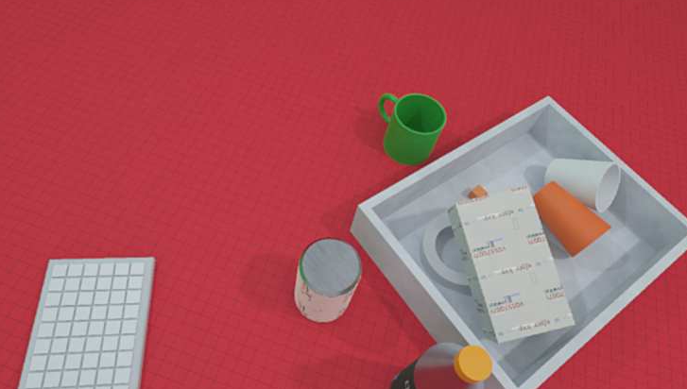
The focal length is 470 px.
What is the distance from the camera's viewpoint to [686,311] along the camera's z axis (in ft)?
2.315

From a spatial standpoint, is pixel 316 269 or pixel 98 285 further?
pixel 98 285

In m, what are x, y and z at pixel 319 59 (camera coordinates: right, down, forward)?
(-0.044, -0.249, 0.874)

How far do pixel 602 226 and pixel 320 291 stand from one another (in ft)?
1.385

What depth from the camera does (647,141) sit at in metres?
0.877

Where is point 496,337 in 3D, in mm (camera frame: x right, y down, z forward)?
(185, 173, 574)

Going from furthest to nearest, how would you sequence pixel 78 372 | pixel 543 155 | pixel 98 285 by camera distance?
pixel 543 155, pixel 98 285, pixel 78 372

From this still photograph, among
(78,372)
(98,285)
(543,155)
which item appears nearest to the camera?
(78,372)

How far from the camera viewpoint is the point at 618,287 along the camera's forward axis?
69.3 centimetres

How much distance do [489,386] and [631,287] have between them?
0.780 feet

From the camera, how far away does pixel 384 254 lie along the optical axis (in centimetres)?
63.8

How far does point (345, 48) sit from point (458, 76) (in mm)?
221

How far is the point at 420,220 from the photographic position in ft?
2.364

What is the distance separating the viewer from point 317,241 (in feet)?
1.843

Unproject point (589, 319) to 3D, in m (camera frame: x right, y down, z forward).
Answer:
(0.319, 0.163, 0.621)

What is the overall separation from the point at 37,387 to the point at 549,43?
3.416 feet

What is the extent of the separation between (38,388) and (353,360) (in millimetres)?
367

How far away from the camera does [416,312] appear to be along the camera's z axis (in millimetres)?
640

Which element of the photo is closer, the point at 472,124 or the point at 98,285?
the point at 98,285

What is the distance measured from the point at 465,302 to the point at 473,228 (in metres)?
0.123

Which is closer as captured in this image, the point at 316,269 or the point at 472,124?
the point at 316,269

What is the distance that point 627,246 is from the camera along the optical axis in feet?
2.451

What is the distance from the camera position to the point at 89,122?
0.734 metres
